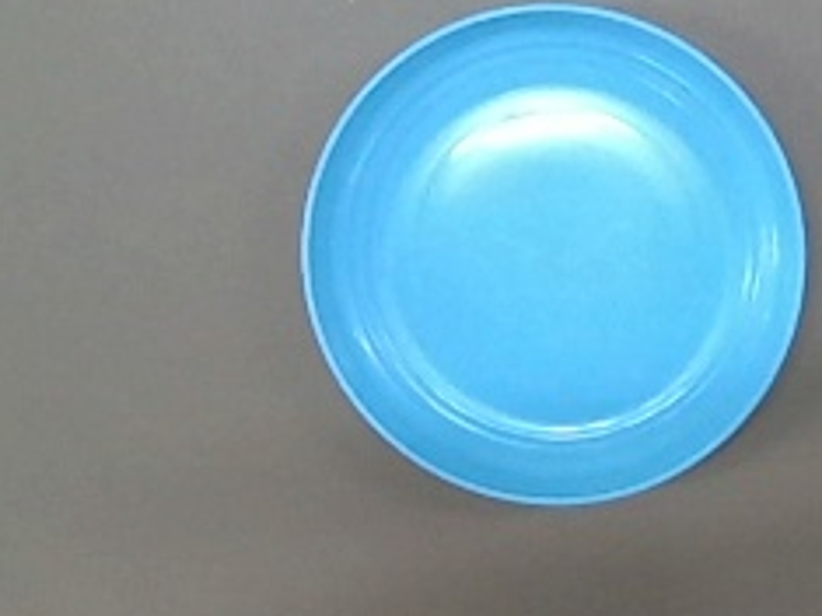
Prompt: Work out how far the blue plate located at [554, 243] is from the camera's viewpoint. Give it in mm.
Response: 548 millimeters.

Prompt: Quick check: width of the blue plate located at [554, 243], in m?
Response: 0.195 meters.

